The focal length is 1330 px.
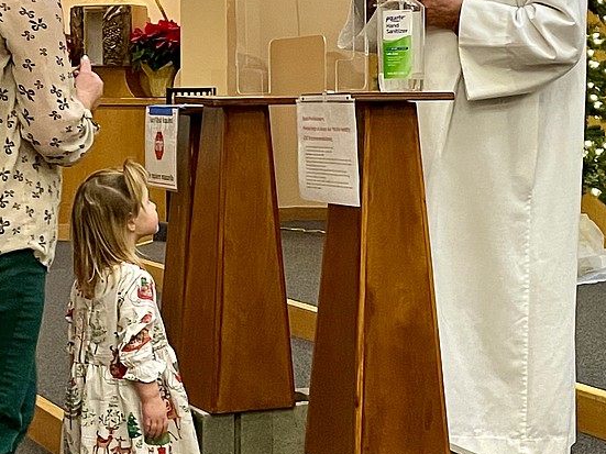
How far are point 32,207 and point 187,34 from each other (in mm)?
6818

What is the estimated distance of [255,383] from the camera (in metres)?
3.24

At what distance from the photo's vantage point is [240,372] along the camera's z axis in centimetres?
322

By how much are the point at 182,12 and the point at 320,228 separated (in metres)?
1.83

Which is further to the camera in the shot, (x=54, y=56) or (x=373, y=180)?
(x=373, y=180)

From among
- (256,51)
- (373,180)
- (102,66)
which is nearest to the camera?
(373,180)

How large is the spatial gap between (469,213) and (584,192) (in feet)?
11.8

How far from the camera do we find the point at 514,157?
9.81 ft

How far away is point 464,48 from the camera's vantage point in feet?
9.61

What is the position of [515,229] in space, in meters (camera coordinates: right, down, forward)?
(0.47, 0.00, 2.99)

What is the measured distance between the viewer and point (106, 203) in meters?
2.57

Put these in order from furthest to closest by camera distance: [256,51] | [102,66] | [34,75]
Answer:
[102,66], [256,51], [34,75]

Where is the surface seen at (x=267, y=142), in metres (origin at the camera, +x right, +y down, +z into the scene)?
(-0.09, -0.21, 3.23)

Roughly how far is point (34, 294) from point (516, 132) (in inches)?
48.9

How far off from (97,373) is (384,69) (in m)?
0.83

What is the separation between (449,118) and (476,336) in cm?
50

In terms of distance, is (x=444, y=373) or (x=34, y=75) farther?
(x=444, y=373)

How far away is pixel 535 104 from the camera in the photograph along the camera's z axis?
3.00 metres

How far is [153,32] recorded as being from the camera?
8.62m

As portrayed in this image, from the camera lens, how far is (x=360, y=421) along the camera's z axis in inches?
103

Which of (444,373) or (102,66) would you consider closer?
(444,373)

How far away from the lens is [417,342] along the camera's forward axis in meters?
2.67

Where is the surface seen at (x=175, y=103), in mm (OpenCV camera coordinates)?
(-322, -311, 3362)
